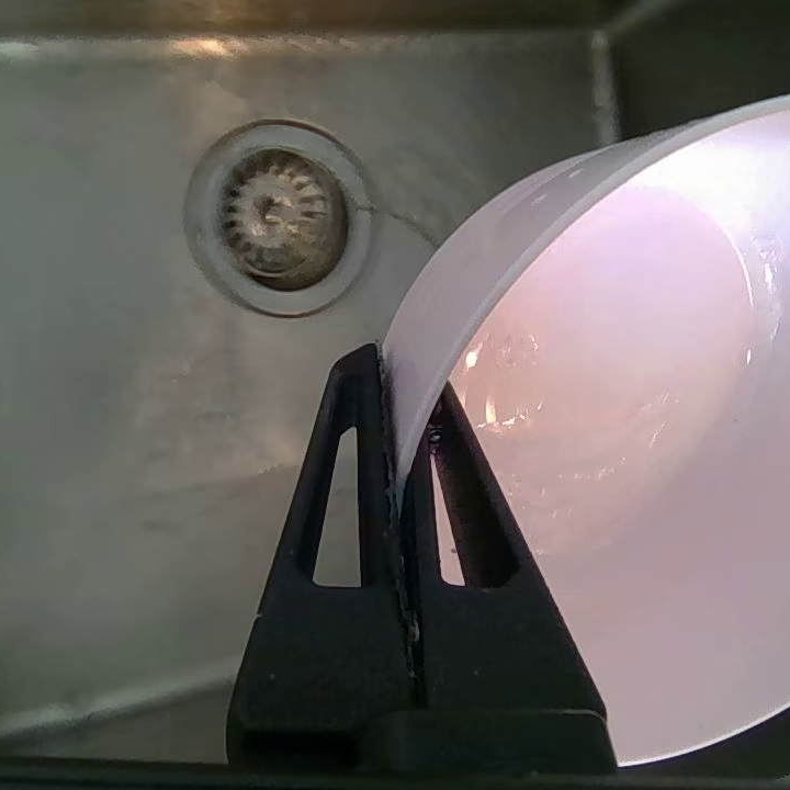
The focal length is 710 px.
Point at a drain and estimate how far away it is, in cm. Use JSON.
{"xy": [279, 199], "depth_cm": 43.5}
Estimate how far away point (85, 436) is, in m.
0.399
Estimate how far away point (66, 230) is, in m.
0.398
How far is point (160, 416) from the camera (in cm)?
41.3
